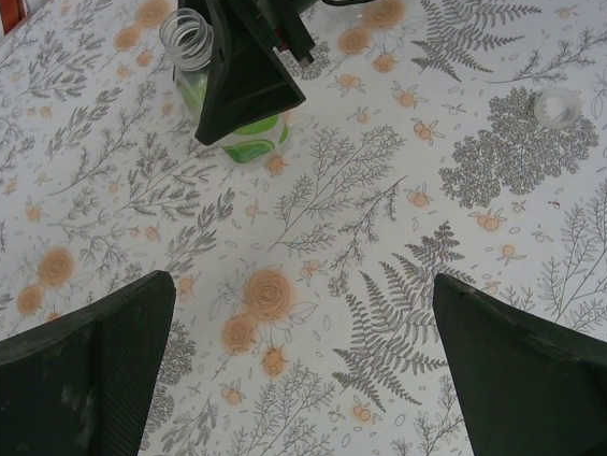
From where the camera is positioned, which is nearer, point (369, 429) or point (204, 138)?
point (204, 138)

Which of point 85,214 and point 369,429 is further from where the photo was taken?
point 85,214

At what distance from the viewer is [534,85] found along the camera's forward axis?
1.190ft

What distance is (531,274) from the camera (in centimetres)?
33.0

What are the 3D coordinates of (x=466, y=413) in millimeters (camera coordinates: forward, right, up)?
(117, 46, -52)

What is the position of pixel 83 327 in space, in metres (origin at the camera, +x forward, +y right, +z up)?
(0.093, -0.049, -0.022)

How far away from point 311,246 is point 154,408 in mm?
196

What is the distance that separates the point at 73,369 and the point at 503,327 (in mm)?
93

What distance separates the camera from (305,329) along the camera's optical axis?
0.353 metres

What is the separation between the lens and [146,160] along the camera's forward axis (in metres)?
0.420

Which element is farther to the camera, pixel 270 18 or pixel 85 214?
pixel 85 214

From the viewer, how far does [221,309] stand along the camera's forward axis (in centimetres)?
37.1

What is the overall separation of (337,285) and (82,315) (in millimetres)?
270

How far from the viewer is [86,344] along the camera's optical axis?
90mm

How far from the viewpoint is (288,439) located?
0.336 meters

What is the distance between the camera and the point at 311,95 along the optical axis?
40.1cm
